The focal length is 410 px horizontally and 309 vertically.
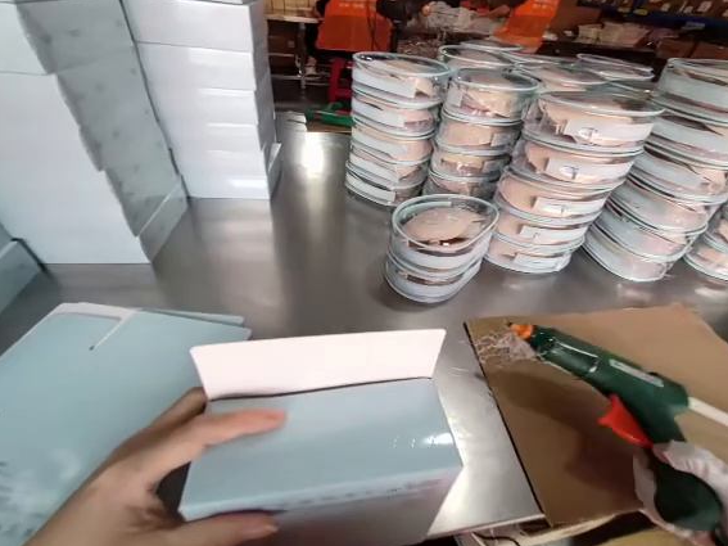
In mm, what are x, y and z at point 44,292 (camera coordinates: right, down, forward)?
(-431, 27, 617)

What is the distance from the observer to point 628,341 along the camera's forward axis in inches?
19.83

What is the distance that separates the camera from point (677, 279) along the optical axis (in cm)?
65.5

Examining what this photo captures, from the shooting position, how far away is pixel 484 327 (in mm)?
524

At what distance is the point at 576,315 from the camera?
0.560 metres

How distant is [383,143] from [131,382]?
52.6 cm

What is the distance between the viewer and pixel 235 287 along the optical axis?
944 millimetres

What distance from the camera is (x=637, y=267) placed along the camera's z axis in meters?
0.598

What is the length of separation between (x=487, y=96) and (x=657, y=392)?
477 mm

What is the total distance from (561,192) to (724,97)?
214mm

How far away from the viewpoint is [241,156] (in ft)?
4.257

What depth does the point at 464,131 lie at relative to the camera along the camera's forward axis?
54.3cm

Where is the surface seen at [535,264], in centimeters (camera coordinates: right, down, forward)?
(26.3, -1.8, 61.1)

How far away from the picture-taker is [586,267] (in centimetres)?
65.3

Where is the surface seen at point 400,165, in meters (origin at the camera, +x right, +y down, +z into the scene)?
(0.062, -0.245, 0.669)
